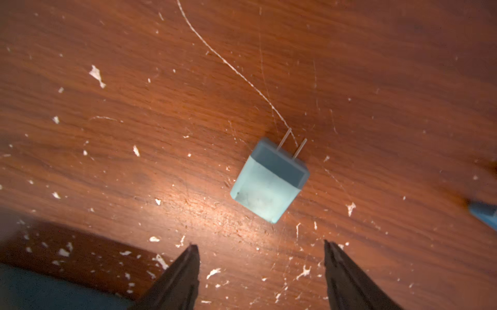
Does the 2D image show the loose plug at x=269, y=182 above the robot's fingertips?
yes
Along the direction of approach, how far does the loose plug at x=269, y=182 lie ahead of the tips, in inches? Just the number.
1.4
